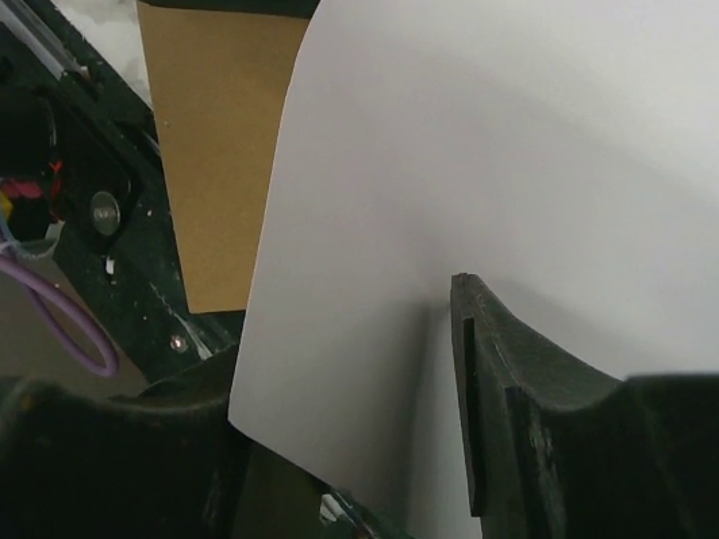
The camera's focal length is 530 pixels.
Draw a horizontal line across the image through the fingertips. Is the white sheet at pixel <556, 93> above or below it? above
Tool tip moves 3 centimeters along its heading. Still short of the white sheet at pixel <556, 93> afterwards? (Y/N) Y
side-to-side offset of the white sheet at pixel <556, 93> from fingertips right 5.1 centimeters
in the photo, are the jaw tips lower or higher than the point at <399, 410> higher
